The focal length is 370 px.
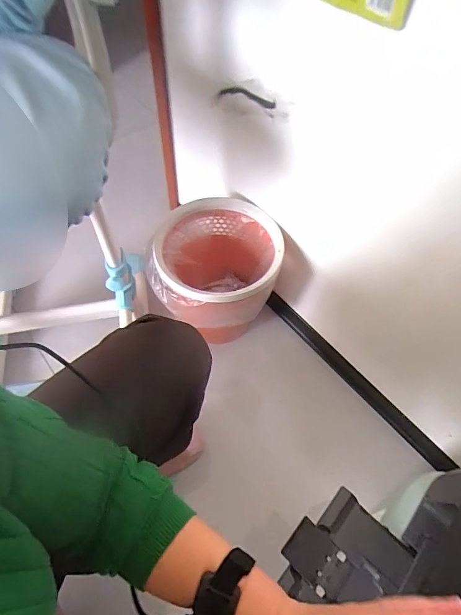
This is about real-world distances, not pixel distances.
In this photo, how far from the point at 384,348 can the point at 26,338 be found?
0.821 m

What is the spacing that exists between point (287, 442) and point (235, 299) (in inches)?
21.27

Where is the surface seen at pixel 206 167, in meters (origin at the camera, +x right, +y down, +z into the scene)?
(-0.067, -0.392, 1.040)

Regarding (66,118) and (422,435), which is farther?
(422,435)

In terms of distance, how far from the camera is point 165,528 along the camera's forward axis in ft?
1.102

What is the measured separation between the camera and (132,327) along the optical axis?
492mm

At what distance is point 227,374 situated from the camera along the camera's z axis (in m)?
1.043

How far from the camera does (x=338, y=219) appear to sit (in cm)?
103.1

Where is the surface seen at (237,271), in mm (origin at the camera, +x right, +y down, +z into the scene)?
(18, -94, 958)

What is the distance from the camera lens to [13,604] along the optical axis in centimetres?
23.2

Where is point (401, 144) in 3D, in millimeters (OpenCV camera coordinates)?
(365, -347, 792)

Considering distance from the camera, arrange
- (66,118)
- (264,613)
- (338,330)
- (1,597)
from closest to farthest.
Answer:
1. (1,597)
2. (264,613)
3. (66,118)
4. (338,330)

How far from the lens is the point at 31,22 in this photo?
55.8 centimetres

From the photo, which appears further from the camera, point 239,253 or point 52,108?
point 239,253

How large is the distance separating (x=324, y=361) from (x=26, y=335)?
736 mm

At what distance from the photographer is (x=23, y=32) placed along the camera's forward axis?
22.93 inches

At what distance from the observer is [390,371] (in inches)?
32.69

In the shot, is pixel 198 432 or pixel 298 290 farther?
pixel 298 290

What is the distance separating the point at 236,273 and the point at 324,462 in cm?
54.4

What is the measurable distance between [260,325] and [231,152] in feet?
1.495

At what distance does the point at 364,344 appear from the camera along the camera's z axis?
85.8cm

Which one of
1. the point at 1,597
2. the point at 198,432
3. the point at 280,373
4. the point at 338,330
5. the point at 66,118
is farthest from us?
the point at 280,373

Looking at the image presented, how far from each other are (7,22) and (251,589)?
31.45 inches
